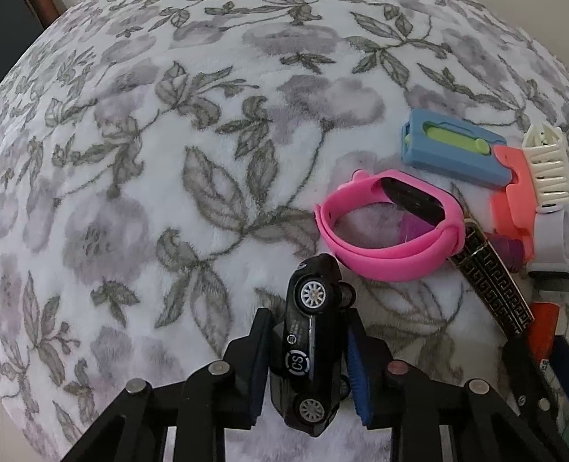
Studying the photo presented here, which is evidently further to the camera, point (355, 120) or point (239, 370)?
point (355, 120)

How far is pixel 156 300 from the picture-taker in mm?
129

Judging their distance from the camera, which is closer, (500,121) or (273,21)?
(500,121)

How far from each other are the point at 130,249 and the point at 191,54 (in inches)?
6.05

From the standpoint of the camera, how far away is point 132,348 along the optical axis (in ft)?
0.40

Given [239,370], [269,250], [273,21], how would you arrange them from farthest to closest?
[273,21] > [269,250] > [239,370]

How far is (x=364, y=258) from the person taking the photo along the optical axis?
0.10 metres

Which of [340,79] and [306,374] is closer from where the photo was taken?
[306,374]

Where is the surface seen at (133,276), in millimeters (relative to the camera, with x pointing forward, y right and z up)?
(133, -83, -24)

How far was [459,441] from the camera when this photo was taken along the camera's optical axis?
0.151 feet

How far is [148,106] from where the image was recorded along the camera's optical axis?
16.4 cm

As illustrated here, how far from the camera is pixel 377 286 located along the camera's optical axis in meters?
0.12

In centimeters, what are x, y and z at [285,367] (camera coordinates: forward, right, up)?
(9.1, 0.0, -4.9)

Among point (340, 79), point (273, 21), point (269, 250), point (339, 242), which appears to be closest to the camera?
point (339, 242)

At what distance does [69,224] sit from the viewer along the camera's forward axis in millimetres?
144

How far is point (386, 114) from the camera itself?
151mm

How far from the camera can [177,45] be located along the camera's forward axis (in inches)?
7.21

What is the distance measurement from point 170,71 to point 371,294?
20.5 centimetres

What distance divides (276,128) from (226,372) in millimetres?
128

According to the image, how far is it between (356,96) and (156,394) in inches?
7.14

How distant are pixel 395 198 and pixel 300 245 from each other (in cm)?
5.0

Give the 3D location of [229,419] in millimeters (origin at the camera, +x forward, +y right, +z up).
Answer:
(61, -16, -50)

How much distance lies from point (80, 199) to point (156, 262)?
8.2 centimetres
